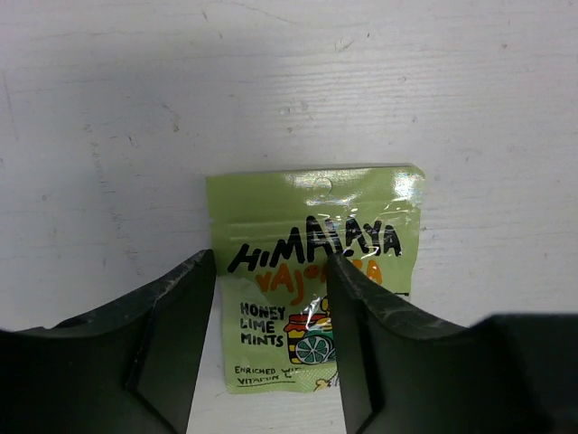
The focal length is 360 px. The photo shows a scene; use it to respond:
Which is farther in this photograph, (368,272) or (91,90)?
(368,272)

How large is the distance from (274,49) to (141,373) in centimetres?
11.4

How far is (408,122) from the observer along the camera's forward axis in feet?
0.468

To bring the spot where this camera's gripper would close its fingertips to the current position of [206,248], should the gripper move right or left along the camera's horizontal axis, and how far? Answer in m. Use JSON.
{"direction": "left", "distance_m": 0.027}

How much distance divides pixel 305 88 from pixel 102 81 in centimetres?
7.5

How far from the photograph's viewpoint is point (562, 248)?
0.550 feet

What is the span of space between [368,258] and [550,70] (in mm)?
105

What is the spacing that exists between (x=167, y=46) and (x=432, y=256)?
5.51 inches

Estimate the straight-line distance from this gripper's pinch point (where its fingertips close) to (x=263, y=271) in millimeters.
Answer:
5

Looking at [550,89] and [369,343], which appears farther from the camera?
[550,89]

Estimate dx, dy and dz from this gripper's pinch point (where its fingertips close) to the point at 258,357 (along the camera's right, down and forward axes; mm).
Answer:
(-6, 47, 14)

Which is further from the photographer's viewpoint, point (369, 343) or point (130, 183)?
point (130, 183)

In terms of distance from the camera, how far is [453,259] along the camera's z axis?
16.4cm

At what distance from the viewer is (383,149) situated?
5.71 inches

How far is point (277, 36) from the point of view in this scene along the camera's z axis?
0.422 ft

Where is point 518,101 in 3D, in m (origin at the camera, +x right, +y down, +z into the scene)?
(0.097, -0.049, 0.144)

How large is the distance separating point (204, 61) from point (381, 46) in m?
0.066

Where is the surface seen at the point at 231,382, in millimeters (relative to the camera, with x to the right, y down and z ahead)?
(-24, 78, 169)

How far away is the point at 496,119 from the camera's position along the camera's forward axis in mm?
145

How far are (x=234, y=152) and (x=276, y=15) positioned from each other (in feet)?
0.169

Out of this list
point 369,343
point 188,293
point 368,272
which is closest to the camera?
point 369,343

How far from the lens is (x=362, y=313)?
8.5 cm

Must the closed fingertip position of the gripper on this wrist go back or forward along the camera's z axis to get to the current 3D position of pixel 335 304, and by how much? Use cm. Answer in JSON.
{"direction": "back", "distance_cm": 4.2}

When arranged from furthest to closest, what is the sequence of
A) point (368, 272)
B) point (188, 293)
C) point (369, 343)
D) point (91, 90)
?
1. point (368, 272)
2. point (91, 90)
3. point (188, 293)
4. point (369, 343)

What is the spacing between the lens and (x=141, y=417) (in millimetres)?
75

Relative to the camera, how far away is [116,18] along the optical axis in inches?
4.82

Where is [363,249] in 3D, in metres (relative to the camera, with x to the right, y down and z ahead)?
(0.034, 0.012, 0.150)
